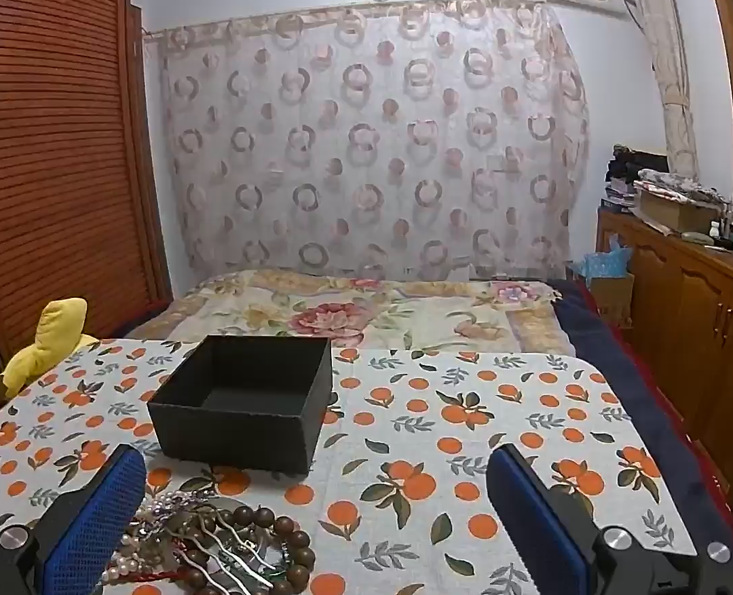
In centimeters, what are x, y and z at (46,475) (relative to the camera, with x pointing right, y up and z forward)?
(-28.0, -15.4, 26.3)

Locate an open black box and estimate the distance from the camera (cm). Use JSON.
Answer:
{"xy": [231, 433], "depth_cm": 28.6}

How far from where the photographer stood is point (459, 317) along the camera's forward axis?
1.285m

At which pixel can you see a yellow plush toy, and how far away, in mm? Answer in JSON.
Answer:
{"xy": [48, 344], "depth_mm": 569}

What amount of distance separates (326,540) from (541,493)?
0.205m

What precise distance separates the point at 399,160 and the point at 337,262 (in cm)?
65.2

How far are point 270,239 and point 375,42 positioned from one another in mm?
1245

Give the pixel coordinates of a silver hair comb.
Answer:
[228, 558]

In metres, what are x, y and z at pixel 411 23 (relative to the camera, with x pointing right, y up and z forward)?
(0.277, 1.434, 1.839)

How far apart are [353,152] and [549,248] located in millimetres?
1162

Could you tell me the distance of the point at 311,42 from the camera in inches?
75.27

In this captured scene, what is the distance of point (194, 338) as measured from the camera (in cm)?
109.1

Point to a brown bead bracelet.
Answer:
(289, 555)

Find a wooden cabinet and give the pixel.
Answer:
(727, 324)

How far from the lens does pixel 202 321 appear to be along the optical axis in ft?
3.924

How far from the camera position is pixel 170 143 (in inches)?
83.40

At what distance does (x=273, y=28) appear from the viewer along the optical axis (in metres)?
1.886

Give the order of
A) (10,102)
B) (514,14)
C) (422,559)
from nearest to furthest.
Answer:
(422,559)
(10,102)
(514,14)

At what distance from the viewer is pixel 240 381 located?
0.402 m

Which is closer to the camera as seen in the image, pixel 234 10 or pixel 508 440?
pixel 508 440

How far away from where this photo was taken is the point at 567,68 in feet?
5.927

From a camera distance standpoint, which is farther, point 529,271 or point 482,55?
point 529,271
